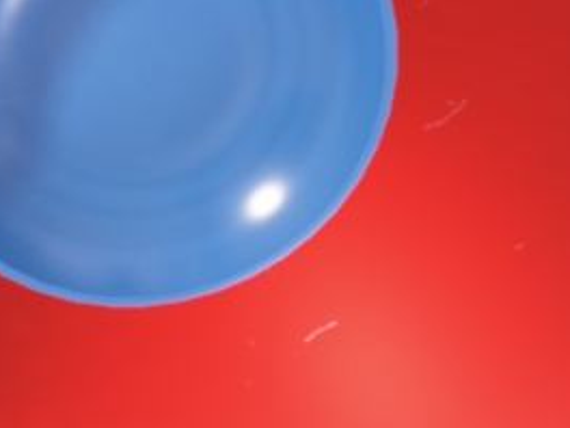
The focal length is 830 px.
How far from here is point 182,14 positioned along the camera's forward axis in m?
0.227

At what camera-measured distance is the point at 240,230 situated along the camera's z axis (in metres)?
0.254

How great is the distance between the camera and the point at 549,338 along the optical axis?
36.8cm

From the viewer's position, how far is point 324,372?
33.5 cm

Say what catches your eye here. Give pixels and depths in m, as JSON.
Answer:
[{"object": "bowl", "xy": [141, 65], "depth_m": 0.232}]

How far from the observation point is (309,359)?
32.8 centimetres

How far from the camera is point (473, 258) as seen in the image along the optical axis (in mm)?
323
